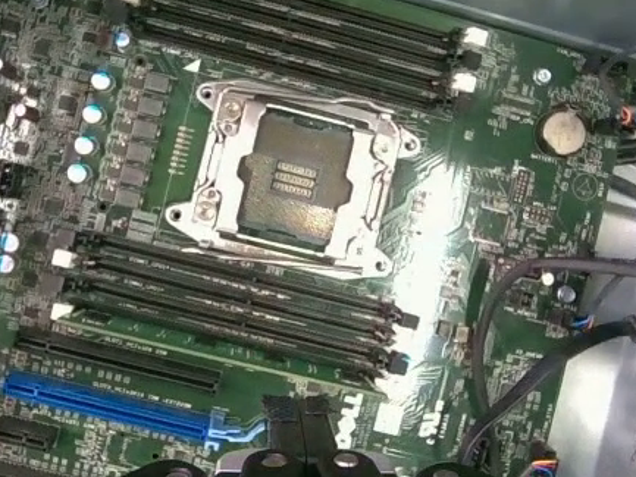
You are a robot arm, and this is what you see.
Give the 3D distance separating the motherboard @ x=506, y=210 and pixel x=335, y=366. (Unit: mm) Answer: Roughly 105 mm.
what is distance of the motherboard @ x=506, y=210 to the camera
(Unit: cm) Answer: The motherboard @ x=506, y=210 sits about 27.2 cm away.
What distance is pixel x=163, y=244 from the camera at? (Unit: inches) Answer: About 10.0 in from the camera.
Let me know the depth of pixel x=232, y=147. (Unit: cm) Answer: 24.7 cm from the camera.
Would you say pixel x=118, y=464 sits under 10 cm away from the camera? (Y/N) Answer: N
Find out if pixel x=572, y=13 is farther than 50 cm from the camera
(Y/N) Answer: N
